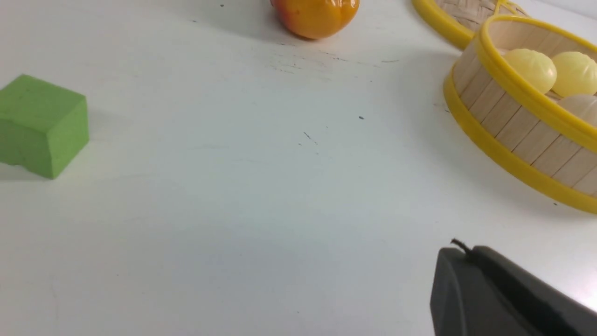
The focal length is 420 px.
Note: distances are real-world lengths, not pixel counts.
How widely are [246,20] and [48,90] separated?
22.1 cm

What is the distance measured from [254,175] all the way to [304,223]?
0.154ft

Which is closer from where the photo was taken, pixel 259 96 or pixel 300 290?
pixel 300 290

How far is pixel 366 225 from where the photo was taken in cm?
27.5

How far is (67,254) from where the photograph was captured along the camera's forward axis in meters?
0.204

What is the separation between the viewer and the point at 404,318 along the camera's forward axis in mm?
237

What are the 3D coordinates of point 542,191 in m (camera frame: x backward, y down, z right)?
(-0.362, 0.016, 0.207)

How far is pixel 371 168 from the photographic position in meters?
0.315

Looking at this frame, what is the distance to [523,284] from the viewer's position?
9.7 centimetres

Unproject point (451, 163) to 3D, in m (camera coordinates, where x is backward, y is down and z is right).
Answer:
(-0.351, -0.008, 0.125)

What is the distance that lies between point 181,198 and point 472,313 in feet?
0.628

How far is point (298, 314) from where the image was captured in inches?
8.61

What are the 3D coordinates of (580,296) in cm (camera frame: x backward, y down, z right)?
(-29.2, 8.5, 19.4)

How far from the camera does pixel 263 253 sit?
0.237 meters

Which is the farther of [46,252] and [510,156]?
[510,156]

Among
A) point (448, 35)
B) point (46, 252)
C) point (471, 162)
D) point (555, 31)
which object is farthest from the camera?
point (448, 35)

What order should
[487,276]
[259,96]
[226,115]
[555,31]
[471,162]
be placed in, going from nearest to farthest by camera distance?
[487,276]
[226,115]
[259,96]
[471,162]
[555,31]

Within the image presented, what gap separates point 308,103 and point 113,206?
0.176 meters

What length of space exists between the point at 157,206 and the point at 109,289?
0.053 m

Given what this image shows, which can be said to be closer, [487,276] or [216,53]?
[487,276]

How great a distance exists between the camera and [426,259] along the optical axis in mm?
271

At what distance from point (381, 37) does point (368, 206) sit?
259 millimetres

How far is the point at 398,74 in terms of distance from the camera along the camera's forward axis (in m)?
0.427
